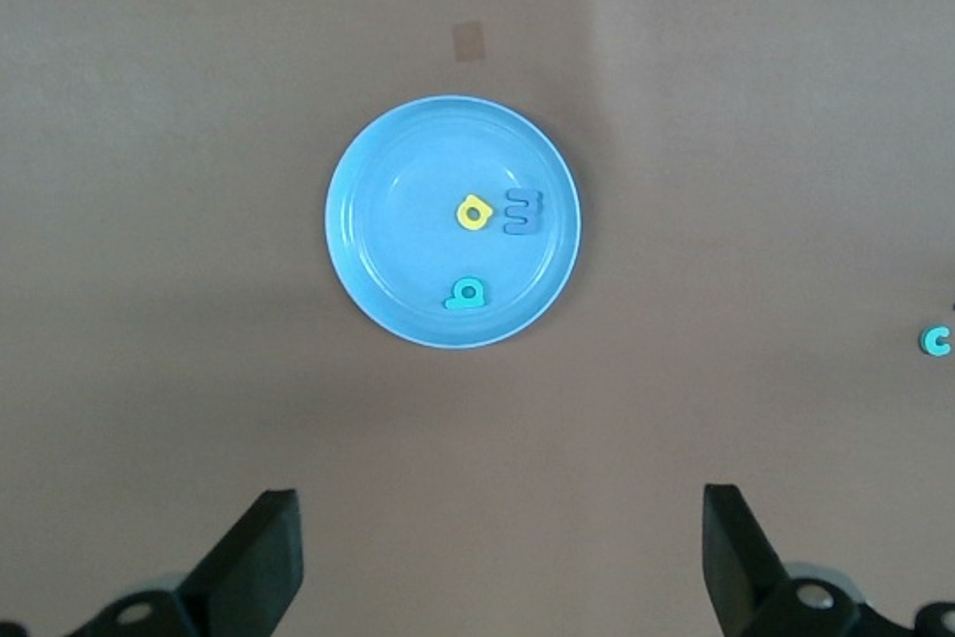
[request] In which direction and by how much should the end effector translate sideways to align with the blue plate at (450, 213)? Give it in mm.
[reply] left 69
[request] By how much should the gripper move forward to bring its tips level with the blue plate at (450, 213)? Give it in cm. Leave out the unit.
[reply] 38.9
